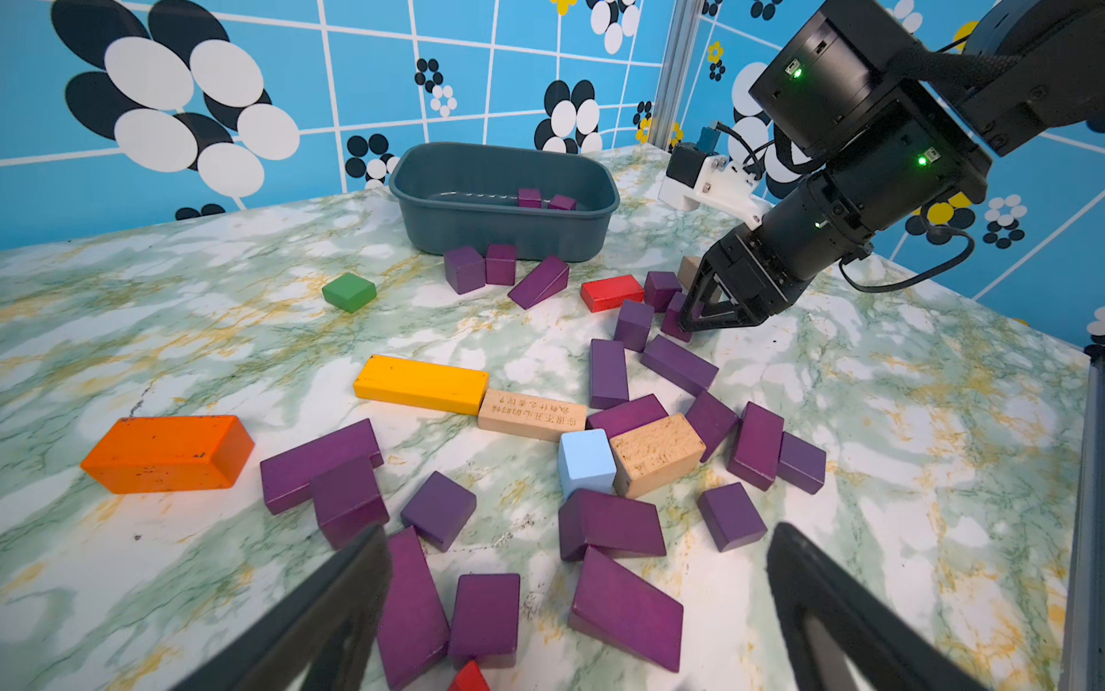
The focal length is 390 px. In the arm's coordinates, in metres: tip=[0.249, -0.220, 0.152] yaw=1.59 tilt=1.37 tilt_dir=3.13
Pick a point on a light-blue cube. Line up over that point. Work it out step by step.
Light-blue cube: at (585, 459)
Where the gripper would land: (535, 688)
Offset right in the picture ≈ 0.022 m
Offset up in the picture ≈ 0.097 m
Picture right, in the arm's axes = (cos(yaw), sin(yaw)) = (cos(1.59), sin(1.59)) = (-0.019, 1.000)
Picture up, in the arm's axes = (-sin(yaw), cos(yaw)) = (-1.000, -0.019)
Move = offset right · picture right + offset up · picture up = 0.022 · (-0.019, 1.000) + 0.097 · (-1.000, -0.019) = (-0.097, 0.020) m
New position = tip + move = (0.249, -0.220) + (-0.097, 0.020) = (0.152, -0.200) m
Distance to move = √((-0.097)² + 0.020²) = 0.099 m
Lined up already (within 0.02 m)? 0.099 ≥ 0.02, so no
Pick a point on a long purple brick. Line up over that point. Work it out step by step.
Long purple brick: at (293, 466)
Where the gripper would land: (535, 688)
Offset right in the picture ≈ -0.149 m
Offset up in the picture ≈ 0.088 m
Picture right, in the arm's axes = (cos(yaw), sin(yaw)) = (cos(1.59), sin(1.59)) = (-0.019, 1.000)
Picture up, in the arm's axes = (-sin(yaw), cos(yaw)) = (-1.000, -0.019)
Move = offset right · picture right + offset up · picture up = -0.149 · (-0.019, 1.000) + 0.088 · (-1.000, -0.019) = (-0.085, -0.151) m
New position = tip + move = (0.249, -0.220) + (-0.085, -0.151) = (0.164, -0.371) m
Distance to move = √((-0.085)² + (-0.151)²) = 0.173 m
Lined up already (within 0.02 m)? 0.173 ≥ 0.02, so no
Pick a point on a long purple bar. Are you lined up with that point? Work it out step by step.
Long purple bar: at (412, 637)
Where the gripper would land: (535, 688)
Offset right in the picture ≈ -0.060 m
Offset up in the picture ≈ 0.014 m
Picture right, in the arm's axes = (cos(yaw), sin(yaw)) = (cos(1.59), sin(1.59)) = (-0.019, 1.000)
Picture up, in the arm's axes = (-sin(yaw), cos(yaw)) = (-1.000, -0.019)
Move = offset right · picture right + offset up · picture up = -0.060 · (-0.019, 1.000) + 0.014 · (-1.000, -0.019) = (-0.013, -0.060) m
New position = tip + move = (0.249, -0.220) + (-0.013, -0.060) = (0.236, -0.280) m
Distance to move = √((-0.013)² + (-0.060)²) = 0.061 m
Lined up (within 0.02 m)? 0.061 ≥ 0.02, so no
